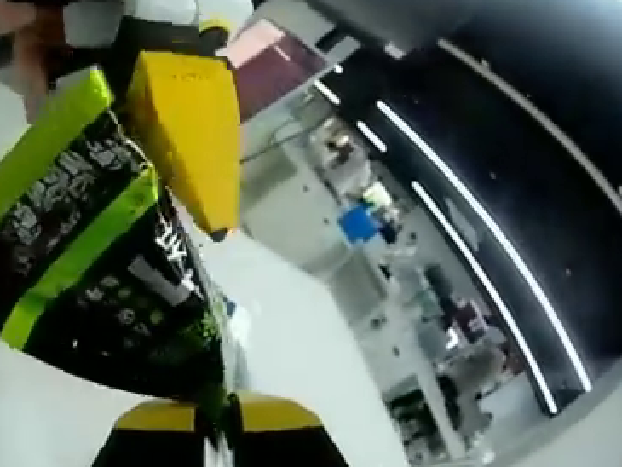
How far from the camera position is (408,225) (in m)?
5.698

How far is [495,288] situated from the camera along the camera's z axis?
489.5 cm

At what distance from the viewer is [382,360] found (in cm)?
229.7

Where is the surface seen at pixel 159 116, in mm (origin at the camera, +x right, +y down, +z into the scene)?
(-38, -30, 83)

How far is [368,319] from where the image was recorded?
6.680 feet

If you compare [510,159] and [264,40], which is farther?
[510,159]

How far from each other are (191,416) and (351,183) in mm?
4934

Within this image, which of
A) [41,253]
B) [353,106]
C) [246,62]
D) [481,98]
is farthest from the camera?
[353,106]

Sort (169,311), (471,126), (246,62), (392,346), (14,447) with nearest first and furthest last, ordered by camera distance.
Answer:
(169,311) → (14,447) → (246,62) → (392,346) → (471,126)

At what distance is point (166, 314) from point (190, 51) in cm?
7.6

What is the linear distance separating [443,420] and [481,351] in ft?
6.431

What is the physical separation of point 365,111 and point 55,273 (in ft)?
18.863

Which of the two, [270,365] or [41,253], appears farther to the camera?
[270,365]

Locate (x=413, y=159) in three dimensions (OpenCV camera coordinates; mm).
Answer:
(1653, -1141, 5500)

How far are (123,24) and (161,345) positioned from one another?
0.092 meters

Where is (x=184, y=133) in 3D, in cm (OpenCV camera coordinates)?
(-3.2, -2.6, 8.8)

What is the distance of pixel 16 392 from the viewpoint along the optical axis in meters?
0.179

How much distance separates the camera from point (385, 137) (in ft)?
17.975

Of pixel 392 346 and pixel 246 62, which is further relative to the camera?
pixel 392 346

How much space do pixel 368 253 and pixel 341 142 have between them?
3.461 m

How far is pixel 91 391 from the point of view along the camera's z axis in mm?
246

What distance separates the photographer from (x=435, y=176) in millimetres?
5437

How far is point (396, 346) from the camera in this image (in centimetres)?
230.6
